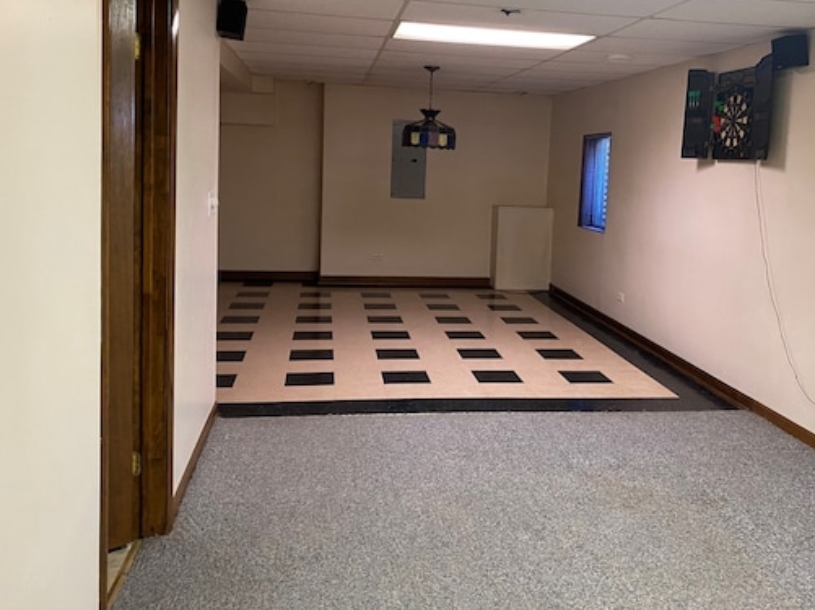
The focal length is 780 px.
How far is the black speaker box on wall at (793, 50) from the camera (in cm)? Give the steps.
Endpoints: (771, 50), (810, 50)
Actual span ≈ 22.1 cm
Span in the image = 810 − 771 = 39 px
Depth = focal length × actual span ÷ span in the image = 780 × 22.1 ÷ 39 = 442.0 cm
